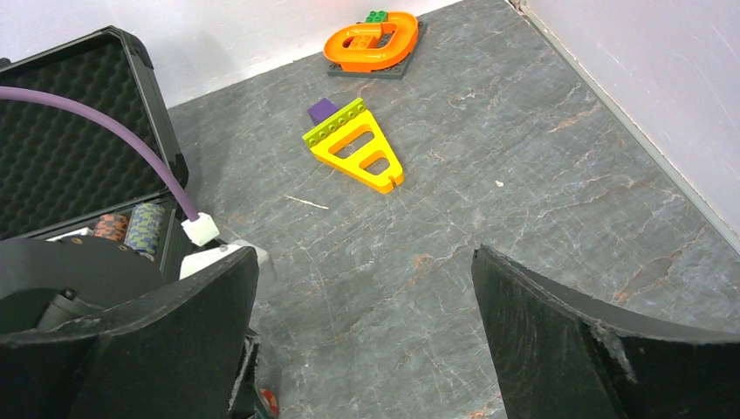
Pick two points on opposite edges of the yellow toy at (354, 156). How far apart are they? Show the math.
Actual size ~ 7.3 cm
Edge pixels: (336, 169), (384, 137)
Size in the image = sqrt((384 - 336)**2 + (169 - 137)**2) = 58 px
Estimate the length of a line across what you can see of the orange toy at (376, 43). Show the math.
Actual size ~ 14.1 cm
Edge pixels: (330, 60), (418, 29)
Size in the image = sqrt((418 - 330)**2 + (60 - 29)**2) = 93 px
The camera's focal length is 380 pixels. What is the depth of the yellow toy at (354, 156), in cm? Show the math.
Depth = focal length * actual size / size in the image = 380 * 7.3 / 58 = 47.8 cm
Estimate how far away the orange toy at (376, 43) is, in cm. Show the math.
Depth = focal length * actual size / size in the image = 380 * 14.1 / 93 = 57.6 cm
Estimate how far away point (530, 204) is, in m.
0.394
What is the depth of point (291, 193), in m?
0.489
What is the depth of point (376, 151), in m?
0.469
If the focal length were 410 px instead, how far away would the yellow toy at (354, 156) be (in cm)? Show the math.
Depth = focal length * actual size / size in the image = 410 * 7.3 / 58 = 51.6 cm
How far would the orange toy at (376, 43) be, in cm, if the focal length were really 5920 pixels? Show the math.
Depth = focal length * actual size / size in the image = 5920 * 14.1 / 93 = 897.5 cm
